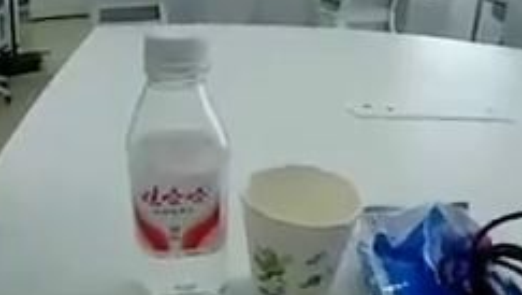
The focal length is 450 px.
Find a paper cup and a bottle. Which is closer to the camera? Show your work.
Paper cup: at (312, 233), depth ≈ 24.7 cm
Bottle: at (179, 143), depth ≈ 21.4 cm
Comparison: 21.4 < 24.7
Answer: bottle
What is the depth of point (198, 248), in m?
0.241
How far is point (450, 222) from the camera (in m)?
0.334
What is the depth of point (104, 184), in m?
0.404
